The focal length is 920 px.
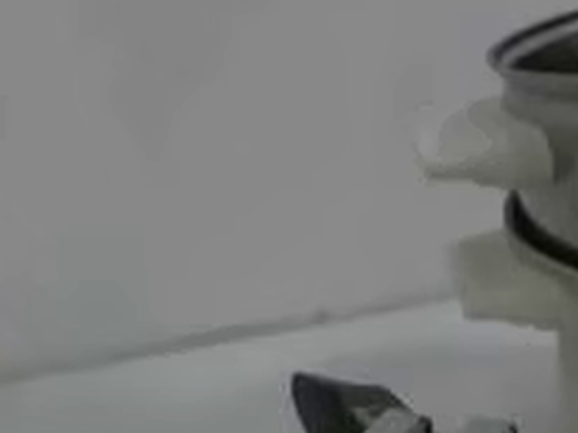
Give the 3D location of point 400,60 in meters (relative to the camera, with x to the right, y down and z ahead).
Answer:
(0.077, -0.115, 0.705)

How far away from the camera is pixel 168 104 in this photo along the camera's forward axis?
69.4 cm

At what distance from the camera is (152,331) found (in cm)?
73.8

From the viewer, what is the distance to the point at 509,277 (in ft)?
1.33

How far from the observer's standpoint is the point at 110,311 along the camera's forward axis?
730mm

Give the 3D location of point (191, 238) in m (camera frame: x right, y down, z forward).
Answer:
(-0.078, 0.018, 0.722)

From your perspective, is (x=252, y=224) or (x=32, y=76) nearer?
(x=32, y=76)

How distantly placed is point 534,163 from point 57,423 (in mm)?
402

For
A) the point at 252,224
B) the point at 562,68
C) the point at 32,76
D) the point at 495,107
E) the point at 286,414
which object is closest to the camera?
the point at 495,107

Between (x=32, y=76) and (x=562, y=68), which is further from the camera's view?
(x=32, y=76)

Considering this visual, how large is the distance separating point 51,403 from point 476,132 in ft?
1.34

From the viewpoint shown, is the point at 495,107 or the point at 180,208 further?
the point at 180,208

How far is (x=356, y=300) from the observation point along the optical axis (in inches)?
29.50

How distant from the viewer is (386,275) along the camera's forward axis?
29.40 inches

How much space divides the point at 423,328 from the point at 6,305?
318 mm

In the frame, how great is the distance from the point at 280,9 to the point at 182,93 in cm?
9.4

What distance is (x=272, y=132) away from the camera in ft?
2.32

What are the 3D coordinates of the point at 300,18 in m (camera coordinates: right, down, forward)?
(0.006, -0.145, 0.689)

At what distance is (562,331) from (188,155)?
1.214ft

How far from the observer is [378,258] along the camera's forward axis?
74.3 cm

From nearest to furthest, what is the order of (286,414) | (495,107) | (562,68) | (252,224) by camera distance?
1. (495,107)
2. (562,68)
3. (286,414)
4. (252,224)

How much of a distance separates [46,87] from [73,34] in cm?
4.6

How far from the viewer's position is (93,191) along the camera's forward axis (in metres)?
0.70
